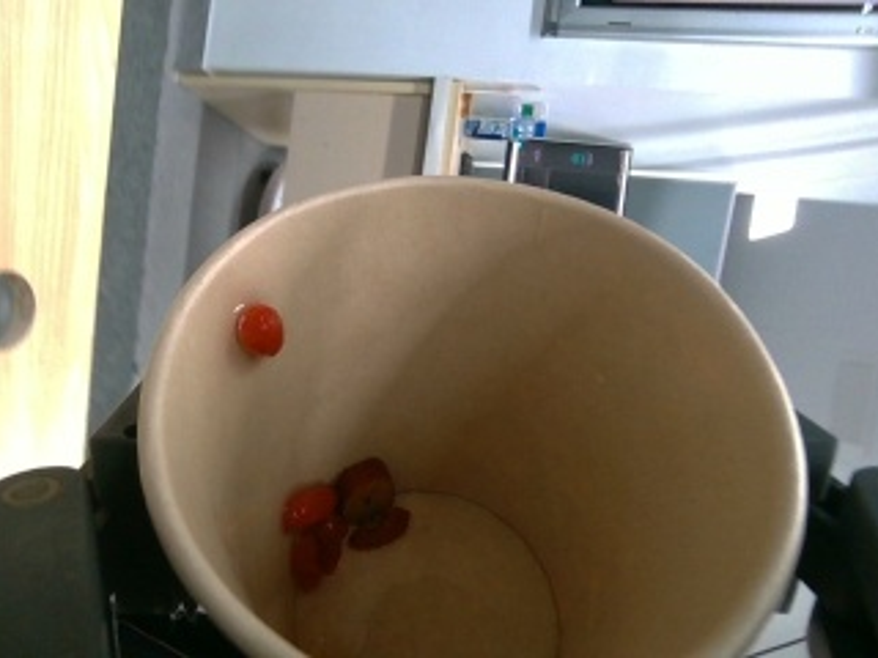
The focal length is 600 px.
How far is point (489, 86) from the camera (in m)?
1.386
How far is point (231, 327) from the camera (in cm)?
8.6
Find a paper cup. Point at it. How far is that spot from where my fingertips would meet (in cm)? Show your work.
Where the fingertips would meet: at (426, 363), depth: about 11.2 cm
Paper cup: at (470, 423), depth: about 13.7 cm
Ahead = object depth - fingertip depth = 13.7 - 11.2 = 2.5 cm
Right of the fingertips: about 1.2 cm
Down from the fingertips: about 1.5 cm
Total distance = sqrt(ahead^2 + right^2 + down^2) = sqrt(2.5^2 + 1.2^2 + 1.5^2) = 3.2 cm
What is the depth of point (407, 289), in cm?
11.1
